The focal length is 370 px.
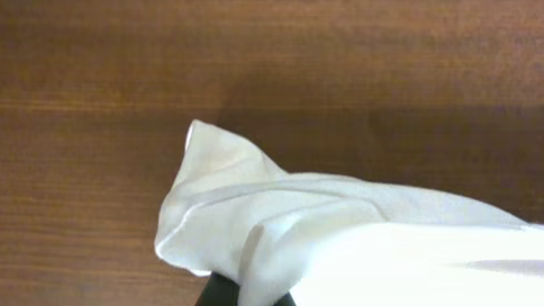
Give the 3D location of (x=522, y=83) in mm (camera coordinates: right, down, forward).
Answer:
(150, -42, 225)

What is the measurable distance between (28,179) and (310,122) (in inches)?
7.29

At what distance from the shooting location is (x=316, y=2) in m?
0.23

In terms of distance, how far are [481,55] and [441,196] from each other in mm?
90

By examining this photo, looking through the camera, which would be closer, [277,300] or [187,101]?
[277,300]

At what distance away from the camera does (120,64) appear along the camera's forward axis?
9.11 inches

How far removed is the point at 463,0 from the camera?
0.23 m

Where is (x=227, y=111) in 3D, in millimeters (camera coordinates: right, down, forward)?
(-28, -26, 228)

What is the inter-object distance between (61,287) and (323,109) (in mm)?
197

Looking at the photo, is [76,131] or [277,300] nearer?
[277,300]

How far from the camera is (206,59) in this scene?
23.0cm

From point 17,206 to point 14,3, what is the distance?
0.14m

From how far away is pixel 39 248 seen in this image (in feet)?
0.73

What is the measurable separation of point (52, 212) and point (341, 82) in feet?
0.66

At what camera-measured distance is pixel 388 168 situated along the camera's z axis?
223 millimetres

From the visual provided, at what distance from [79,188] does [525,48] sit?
11.40 inches

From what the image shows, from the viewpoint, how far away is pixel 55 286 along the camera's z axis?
22.2cm

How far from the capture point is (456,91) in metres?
0.23

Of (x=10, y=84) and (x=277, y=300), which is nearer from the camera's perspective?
(x=277, y=300)

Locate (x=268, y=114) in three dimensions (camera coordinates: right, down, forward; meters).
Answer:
(-0.003, -0.024, 0.227)

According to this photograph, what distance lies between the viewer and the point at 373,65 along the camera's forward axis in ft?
0.75
